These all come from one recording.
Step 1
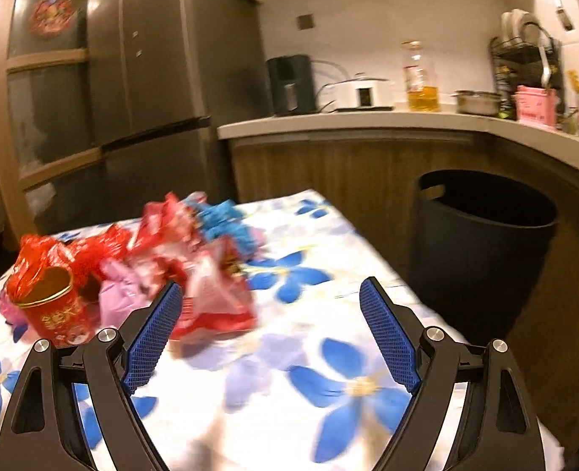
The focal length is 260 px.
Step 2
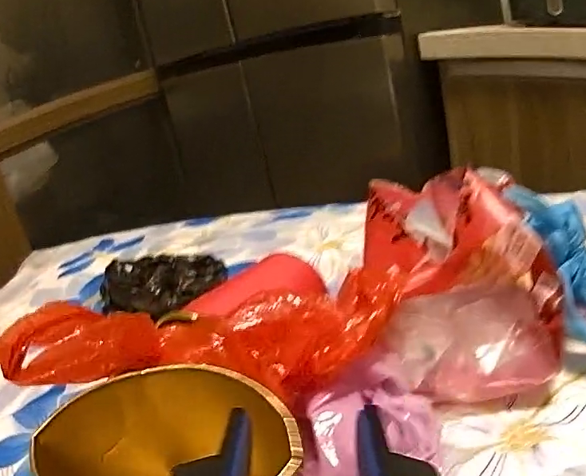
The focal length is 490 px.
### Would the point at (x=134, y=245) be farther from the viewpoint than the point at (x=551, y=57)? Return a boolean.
False

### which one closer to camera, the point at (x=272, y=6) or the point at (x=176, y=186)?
point at (x=272, y=6)

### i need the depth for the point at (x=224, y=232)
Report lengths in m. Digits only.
0.489

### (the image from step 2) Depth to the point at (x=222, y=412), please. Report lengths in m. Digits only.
0.142

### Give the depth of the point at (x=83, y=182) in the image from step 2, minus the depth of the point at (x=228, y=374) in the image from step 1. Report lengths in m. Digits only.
1.093

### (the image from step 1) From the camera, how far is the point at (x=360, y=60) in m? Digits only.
1.062

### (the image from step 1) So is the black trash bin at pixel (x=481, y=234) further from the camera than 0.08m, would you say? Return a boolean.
True

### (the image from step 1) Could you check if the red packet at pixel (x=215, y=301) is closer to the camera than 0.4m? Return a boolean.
True

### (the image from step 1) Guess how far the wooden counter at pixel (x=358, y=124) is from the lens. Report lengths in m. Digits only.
0.746

